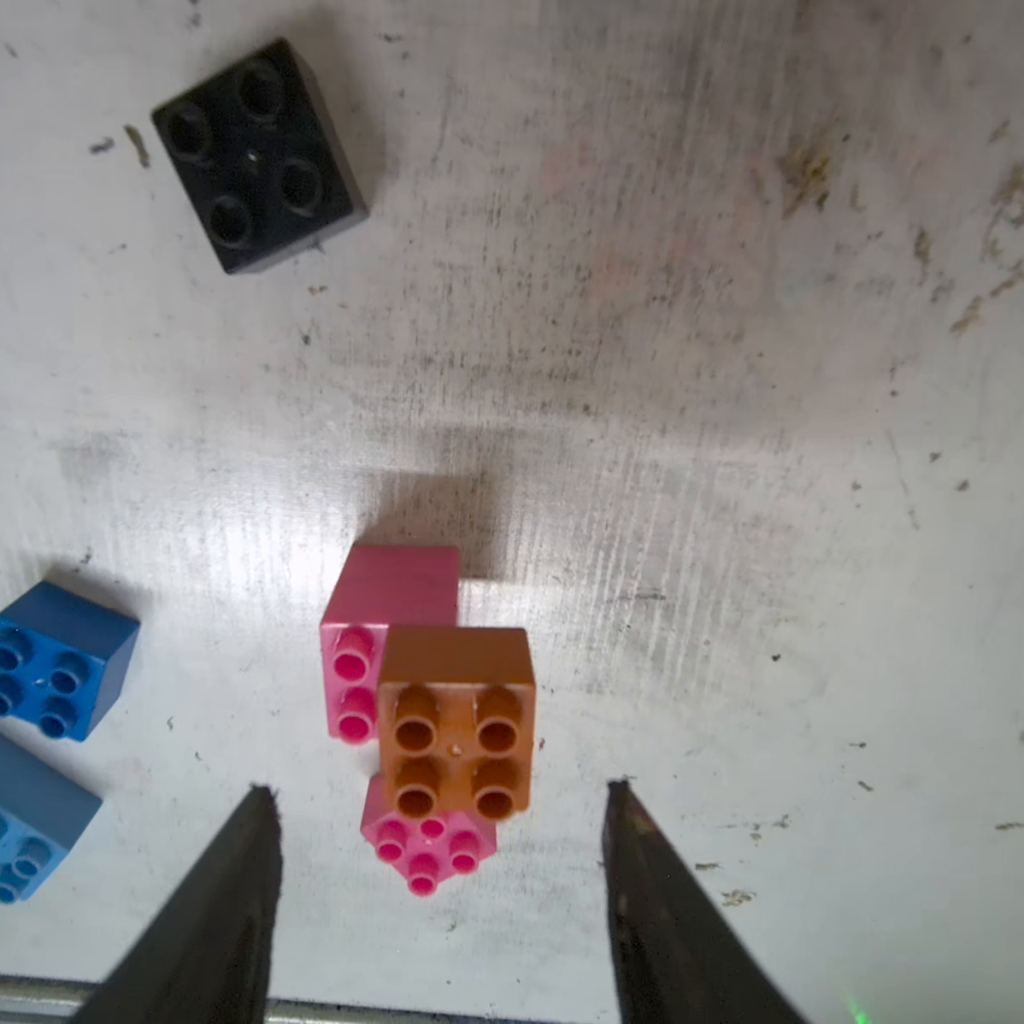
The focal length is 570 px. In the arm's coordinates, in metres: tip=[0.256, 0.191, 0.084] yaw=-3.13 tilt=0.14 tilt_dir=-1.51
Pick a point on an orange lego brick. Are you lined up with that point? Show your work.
Orange lego brick: at (455, 676)
Going straight down, the gripper lands at: (448, 732)
Gap right in the picture ~ 0.002 m
Gap up in the picture ~ 0.011 m
Picture right, in the arm's axes = (cos(yaw), sin(yaw)) = (cos(-3.13), sin(-3.13)) = (-1.000, -0.012)
Picture up, in the arm's axes = (-sin(yaw), cos(yaw)) = (0.012, -1.000)
Move = gap right * picture right + gap up * picture up = 0.002 * (-1.000, -0.012) + 0.011 * (0.012, -1.000) = (-0.002, -0.011) m
New position = tip + move = (0.256, 0.191) + (-0.002, -0.011) = (0.254, 0.180) m
Length of the move = sqrt((-0.002)**2 + (-0.011)**2) = 0.011 m
Lined up (within 0.02 m)? 0.011 < 0.02, so yes
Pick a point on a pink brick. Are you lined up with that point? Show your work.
Pink brick: at (438, 847)
Going straight down, the gripper lands at: (448, 732)
Gap right in the picture ~ -0.003 m
Gap up in the picture ~ -0.074 m
Picture right, in the arm's axes = (cos(yaw), sin(yaw)) = (cos(-3.13), sin(-3.13)) = (-1.000, -0.012)
Picture up, in the arm's axes = (-sin(yaw), cos(yaw)) = (0.012, -1.000)
Move = gap right * picture right + gap up * picture up = -0.003 * (-1.000, -0.012) + (-0.074) * (0.012, -1.000) = (0.002, 0.074) m
New position = tip + move = (0.256, 0.191) + (0.002, 0.074) = (0.258, 0.265) m
Length of the move = sqrt(0.002**2 + 0.074**2) = 0.074 m
Lined up (within 0.02 m)? 0.074 >= 0.02, so no
